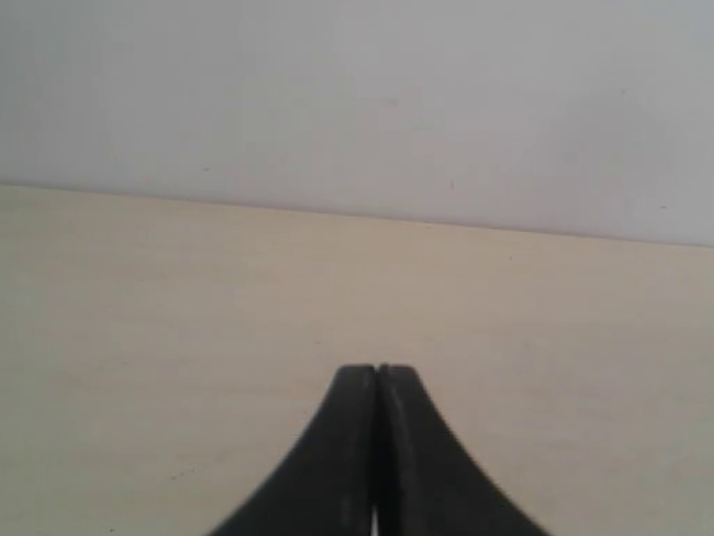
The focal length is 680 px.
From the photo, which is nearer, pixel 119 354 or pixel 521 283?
pixel 119 354

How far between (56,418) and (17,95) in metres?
0.35

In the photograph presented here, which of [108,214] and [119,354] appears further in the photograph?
[108,214]

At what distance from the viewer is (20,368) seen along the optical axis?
0.43m

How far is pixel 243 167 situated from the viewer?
2.208ft

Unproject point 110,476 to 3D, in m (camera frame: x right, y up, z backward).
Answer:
(-0.129, -0.108, -0.370)

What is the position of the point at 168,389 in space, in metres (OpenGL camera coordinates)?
(-0.117, -0.075, -0.434)

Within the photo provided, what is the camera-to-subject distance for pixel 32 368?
433 mm

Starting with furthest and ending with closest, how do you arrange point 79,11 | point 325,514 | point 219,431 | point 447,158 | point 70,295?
point 447,158, point 79,11, point 70,295, point 219,431, point 325,514

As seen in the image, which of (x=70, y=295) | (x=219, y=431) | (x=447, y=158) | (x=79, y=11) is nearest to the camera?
(x=219, y=431)

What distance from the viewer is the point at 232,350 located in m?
0.48

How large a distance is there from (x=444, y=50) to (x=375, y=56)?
6.4 cm

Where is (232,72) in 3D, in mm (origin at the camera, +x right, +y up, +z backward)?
(-113, 177, -617)

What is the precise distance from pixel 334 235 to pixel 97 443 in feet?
1.05

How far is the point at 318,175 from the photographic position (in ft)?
2.25

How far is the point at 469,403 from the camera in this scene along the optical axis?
46.2cm

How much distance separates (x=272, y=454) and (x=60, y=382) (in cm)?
13.9

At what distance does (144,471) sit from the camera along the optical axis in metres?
0.38

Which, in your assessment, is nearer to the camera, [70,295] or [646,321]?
[70,295]

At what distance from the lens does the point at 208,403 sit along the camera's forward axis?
428 millimetres

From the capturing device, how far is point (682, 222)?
0.75 meters

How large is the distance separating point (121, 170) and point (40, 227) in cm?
10.7

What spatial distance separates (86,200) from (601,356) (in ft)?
1.55
